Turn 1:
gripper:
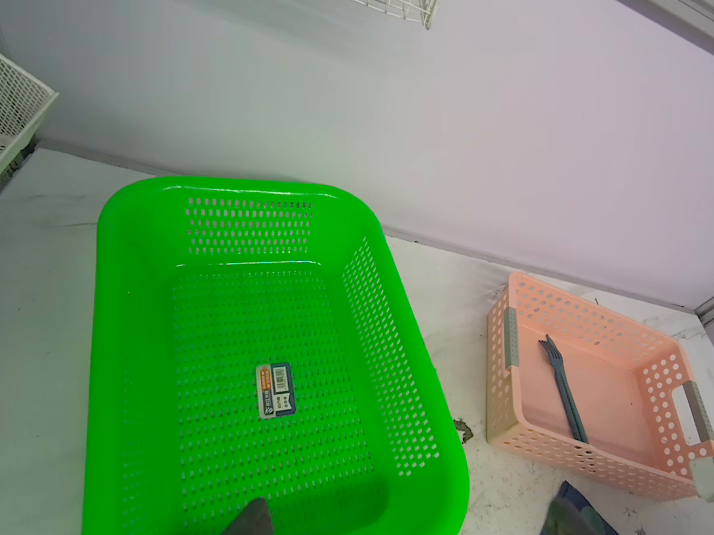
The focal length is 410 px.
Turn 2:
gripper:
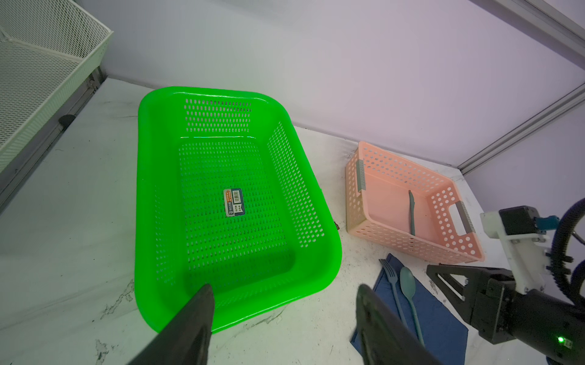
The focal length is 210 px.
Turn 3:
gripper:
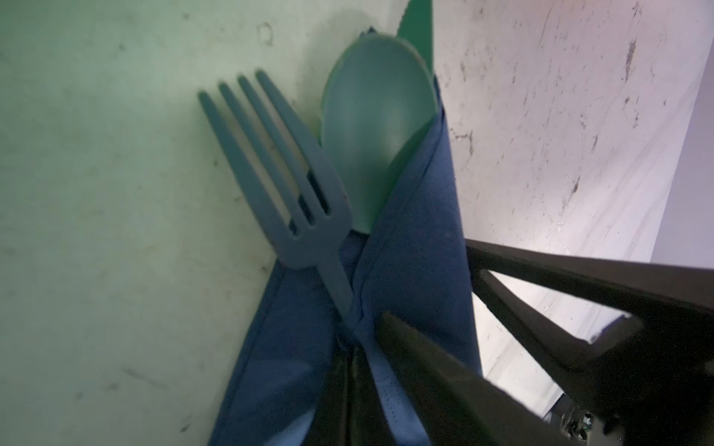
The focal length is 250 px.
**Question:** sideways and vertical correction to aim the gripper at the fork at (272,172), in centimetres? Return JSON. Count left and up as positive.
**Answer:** {"left_cm": 1.9, "up_cm": 6.9}

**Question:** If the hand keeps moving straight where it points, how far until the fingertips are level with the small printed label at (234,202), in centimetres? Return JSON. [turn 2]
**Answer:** {"value_cm": 27.6}

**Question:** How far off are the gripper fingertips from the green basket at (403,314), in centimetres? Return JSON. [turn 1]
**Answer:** {"value_cm": 31.9}

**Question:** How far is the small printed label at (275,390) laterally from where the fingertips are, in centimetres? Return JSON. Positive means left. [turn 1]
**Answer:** {"left_cm": 13.6}

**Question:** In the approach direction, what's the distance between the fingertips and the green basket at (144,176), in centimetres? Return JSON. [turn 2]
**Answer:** {"value_cm": 18.5}

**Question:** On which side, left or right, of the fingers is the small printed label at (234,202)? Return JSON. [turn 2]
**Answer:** {"value": "left"}

